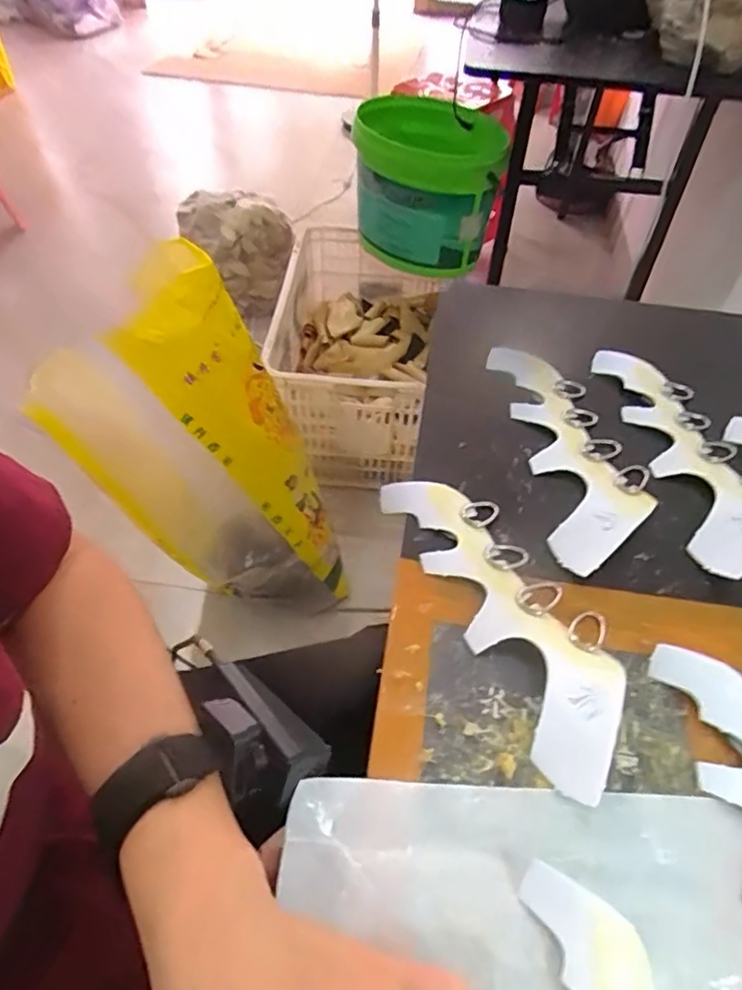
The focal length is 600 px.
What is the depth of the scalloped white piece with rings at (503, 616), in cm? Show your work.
Edge pixels: (400, 482), (596, 806)
True span: about 23.2 cm
Apparent span = sqrt((596 - 400)^2 + (806 - 482)^2) = 379 px
Depth = focal length * true span / apparent span = 600 * 23.2 / 379 = 36.7 cm
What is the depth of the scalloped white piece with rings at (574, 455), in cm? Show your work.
Edge pixels: (507, 347), (585, 578)
True span: about 18.4 cm
Apparent span = sqrt((585 - 507)^2 + (578 - 347)^2) = 244 px
Depth = focal length * true span / apparent span = 600 * 18.4 / 244 = 45.2 cm
